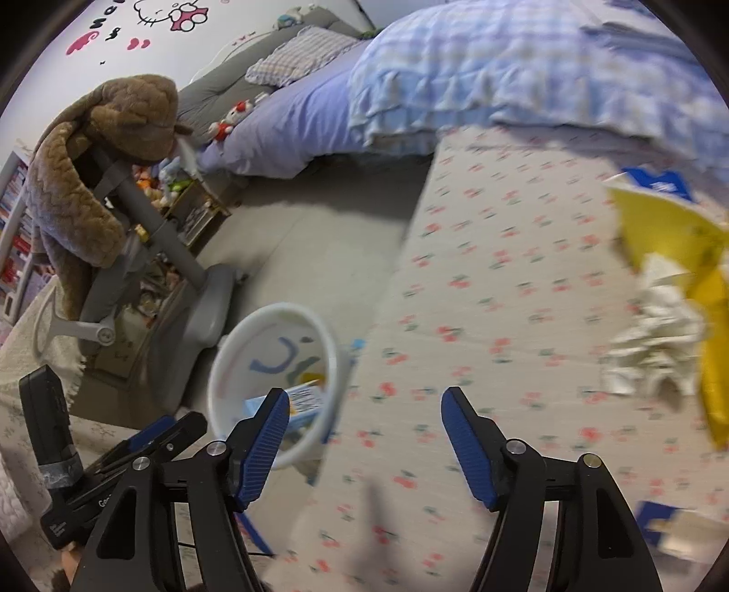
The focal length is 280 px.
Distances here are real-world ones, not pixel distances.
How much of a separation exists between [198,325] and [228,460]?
0.89m

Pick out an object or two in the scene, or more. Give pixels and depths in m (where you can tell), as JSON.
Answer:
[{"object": "desk", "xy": [501, 273], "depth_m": 0.204}, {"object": "tissue wad", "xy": [656, 346]}, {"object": "yellow wrapper", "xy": [660, 232]}]

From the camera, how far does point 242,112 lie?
0.88 metres

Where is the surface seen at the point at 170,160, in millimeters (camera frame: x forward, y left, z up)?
(1027, 1032, 842)

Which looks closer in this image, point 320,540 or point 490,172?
point 320,540

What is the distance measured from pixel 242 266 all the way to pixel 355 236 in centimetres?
53.0

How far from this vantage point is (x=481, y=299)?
0.20 metres

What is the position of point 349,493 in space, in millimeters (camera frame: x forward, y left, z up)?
(181, 13, -129)

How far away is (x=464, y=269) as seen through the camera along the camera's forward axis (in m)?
0.22

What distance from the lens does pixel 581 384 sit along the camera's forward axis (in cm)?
14.3

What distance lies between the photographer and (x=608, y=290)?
15.5cm

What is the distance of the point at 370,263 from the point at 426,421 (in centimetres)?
57.7

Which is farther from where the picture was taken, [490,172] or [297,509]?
[297,509]

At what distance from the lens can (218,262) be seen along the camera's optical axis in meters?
1.19

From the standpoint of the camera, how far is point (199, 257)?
4.512 ft

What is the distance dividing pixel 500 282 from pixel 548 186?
0.13 m

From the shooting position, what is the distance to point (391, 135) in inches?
16.08

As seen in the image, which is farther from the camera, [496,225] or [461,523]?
[496,225]
